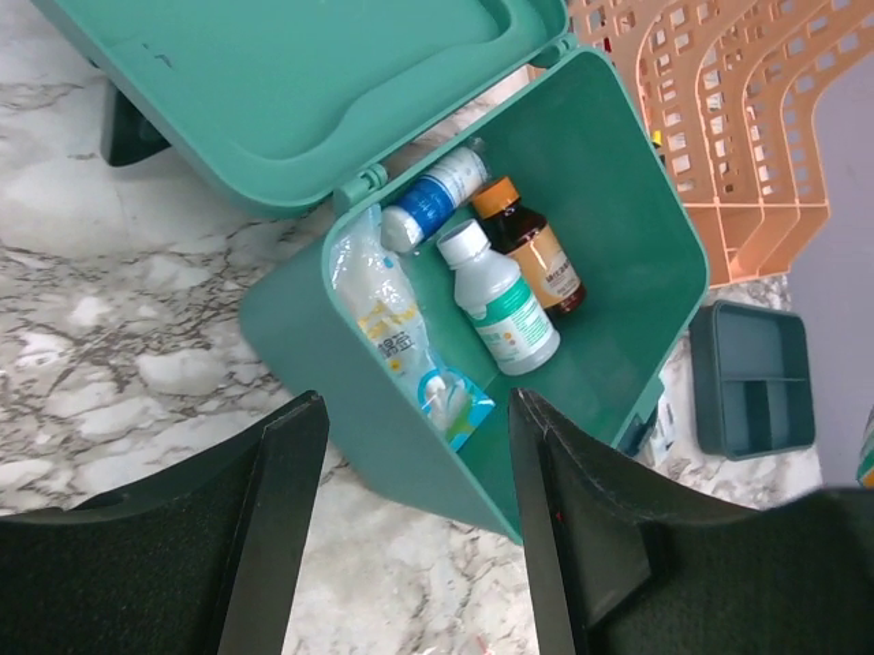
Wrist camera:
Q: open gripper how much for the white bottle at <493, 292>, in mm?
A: 41
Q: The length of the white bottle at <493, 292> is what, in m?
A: 0.100
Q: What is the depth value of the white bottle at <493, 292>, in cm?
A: 32.5
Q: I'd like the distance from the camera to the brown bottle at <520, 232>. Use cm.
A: 34.8
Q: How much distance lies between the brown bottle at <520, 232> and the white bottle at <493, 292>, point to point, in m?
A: 0.051
